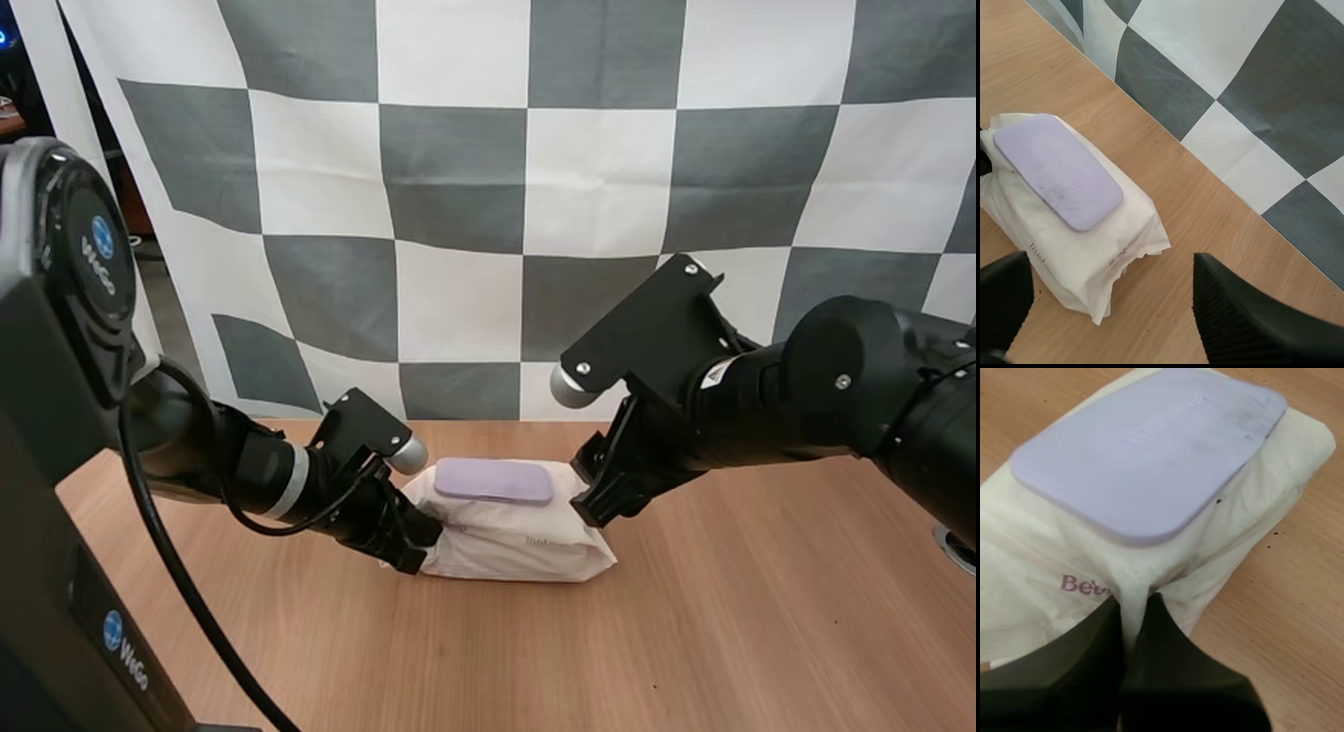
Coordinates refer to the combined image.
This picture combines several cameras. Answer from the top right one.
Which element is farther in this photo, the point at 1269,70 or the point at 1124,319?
the point at 1269,70

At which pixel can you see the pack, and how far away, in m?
(1079, 261), 0.232 m

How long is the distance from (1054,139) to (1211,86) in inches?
8.69

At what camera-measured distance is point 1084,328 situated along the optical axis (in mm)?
267

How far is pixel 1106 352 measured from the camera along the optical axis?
0.265 m

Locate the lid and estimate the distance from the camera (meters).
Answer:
[1057,171], 0.250 meters

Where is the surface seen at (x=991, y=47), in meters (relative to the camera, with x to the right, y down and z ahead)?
(-0.229, -0.181, 0.380)

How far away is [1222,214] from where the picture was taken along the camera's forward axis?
15.79 inches

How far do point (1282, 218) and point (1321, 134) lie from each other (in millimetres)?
131

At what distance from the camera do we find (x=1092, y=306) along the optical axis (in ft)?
0.775

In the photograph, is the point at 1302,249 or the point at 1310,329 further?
the point at 1302,249

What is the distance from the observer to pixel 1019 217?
227mm

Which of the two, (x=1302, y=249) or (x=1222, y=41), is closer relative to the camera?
(x=1222, y=41)

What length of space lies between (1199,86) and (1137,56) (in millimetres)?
99

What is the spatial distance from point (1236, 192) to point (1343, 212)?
0.433ft

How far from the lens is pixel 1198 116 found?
0.411 meters

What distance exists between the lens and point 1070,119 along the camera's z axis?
37.6 centimetres

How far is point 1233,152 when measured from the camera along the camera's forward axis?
0.409m

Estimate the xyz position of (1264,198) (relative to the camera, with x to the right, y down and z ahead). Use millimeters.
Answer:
(143, 23, 418)
